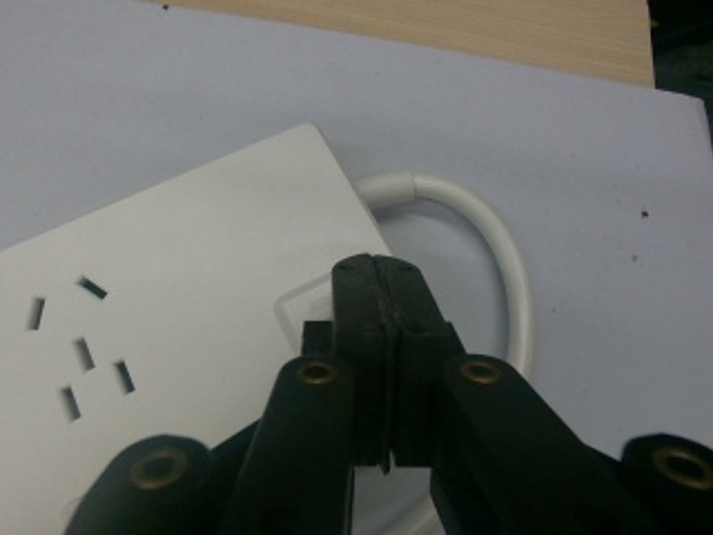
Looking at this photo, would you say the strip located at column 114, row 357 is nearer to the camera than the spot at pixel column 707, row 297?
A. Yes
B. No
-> A. Yes
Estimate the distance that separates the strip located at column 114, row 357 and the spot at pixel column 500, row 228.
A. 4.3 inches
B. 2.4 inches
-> A. 4.3 inches
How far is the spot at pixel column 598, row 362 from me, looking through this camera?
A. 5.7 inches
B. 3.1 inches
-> A. 5.7 inches
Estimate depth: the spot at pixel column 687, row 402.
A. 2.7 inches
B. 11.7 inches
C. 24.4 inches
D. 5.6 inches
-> D. 5.6 inches
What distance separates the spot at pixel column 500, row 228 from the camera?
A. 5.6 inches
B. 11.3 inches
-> A. 5.6 inches
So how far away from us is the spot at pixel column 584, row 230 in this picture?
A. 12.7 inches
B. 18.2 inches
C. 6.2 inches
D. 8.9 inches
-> C. 6.2 inches
